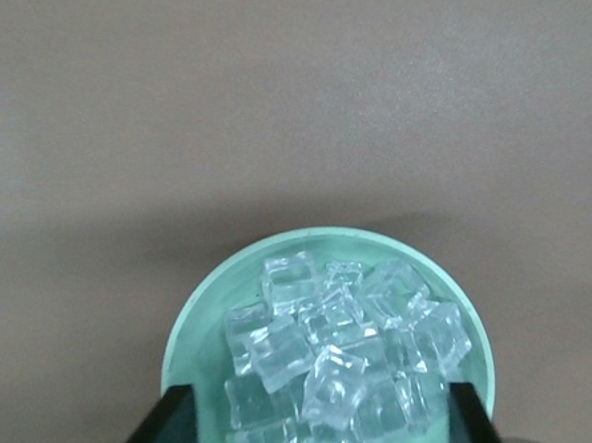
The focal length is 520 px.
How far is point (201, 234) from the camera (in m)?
0.255
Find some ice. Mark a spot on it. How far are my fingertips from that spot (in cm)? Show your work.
Where the fingertips would meet: at (321, 401), depth ≈ 16.4 cm
Ice: at (280, 351), depth ≈ 22.6 cm
Ahead = object depth − fingertip depth = 22.6 − 16.4 = 6.2 cm
Right of the fingertips ≈ -2.2 cm
Down from the fingertips ≈ 0.1 cm
Total distance = √(ahead² + right² + down²) = √(6.2² + (-2.2)² + 0.1²) = 6.6 cm
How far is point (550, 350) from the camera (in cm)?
26.3
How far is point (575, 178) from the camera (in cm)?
25.5
